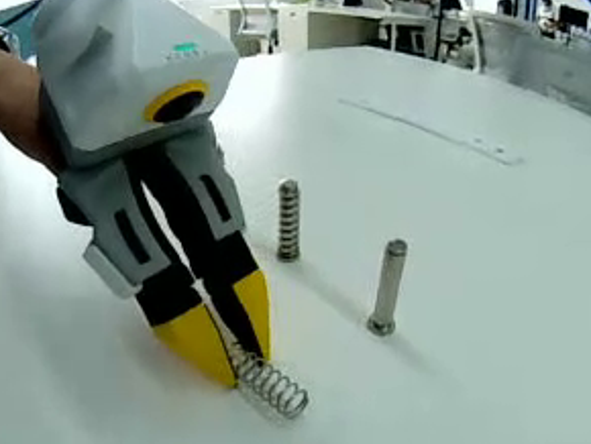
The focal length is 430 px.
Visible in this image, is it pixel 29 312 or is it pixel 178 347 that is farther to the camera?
pixel 29 312

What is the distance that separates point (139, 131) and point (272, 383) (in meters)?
0.134

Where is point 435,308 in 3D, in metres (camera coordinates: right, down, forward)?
(0.091, 0.054, 0.267)

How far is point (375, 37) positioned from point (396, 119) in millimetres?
3765

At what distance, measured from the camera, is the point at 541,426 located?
0.187 meters

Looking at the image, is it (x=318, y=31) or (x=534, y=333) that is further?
(x=318, y=31)

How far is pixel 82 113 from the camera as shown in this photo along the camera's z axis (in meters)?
0.145

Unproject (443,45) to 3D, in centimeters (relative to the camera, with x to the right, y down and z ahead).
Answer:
(146.0, -176.7, 384.9)

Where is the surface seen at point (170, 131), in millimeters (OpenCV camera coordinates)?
(-58, -44, 195)

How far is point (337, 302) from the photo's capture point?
0.885ft

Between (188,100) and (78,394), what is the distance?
0.529ft

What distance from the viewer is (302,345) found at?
9.32 inches

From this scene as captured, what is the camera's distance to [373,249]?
32.1 centimetres

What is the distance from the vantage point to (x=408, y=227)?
35.2 centimetres

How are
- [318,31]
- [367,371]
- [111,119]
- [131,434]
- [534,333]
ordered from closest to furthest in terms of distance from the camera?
[111,119]
[131,434]
[367,371]
[534,333]
[318,31]

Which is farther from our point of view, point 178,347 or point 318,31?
point 318,31

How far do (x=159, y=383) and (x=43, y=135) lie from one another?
141mm

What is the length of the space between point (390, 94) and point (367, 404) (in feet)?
2.094

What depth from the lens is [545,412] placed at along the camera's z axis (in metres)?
0.195

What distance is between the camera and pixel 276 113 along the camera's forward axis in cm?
61.3

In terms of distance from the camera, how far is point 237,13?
418.4 cm

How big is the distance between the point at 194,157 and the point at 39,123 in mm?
79

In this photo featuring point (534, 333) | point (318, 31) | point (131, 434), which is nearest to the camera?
point (131, 434)
